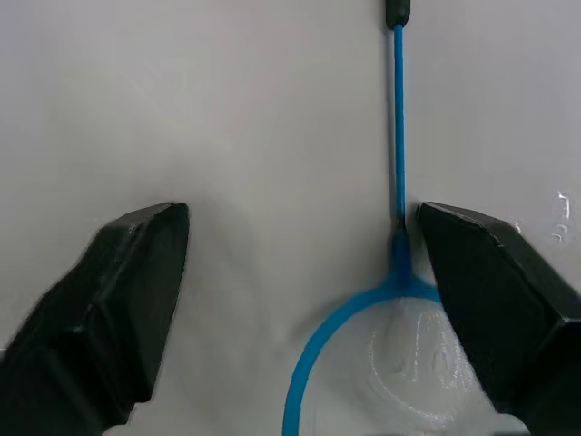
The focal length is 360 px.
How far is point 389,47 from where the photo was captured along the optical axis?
0.321 ft

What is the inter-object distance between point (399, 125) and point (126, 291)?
8.0 cm

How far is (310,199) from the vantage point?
0.100 metres

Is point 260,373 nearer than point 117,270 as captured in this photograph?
No

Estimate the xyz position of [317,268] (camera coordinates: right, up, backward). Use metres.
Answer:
(0.008, -0.015, -0.102)

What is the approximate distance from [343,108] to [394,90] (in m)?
0.015

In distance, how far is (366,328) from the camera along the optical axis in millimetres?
103

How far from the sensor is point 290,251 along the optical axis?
10.1 cm

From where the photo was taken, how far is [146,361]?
6.7 cm

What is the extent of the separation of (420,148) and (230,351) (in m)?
0.079

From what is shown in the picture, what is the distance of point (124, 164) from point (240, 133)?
0.105ft

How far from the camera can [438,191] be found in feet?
0.336

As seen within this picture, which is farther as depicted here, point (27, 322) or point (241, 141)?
point (241, 141)

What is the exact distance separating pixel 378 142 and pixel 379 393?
7.2 cm

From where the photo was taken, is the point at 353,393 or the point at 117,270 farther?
the point at 353,393

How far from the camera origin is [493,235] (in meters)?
0.069

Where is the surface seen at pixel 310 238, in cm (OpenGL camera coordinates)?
(0.6, -0.6, -10.1)

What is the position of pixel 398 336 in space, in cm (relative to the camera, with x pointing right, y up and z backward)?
(3.1, -3.5, -10.2)

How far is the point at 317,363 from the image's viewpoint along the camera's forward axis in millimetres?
103

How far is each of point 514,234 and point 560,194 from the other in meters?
0.052

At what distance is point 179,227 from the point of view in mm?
86
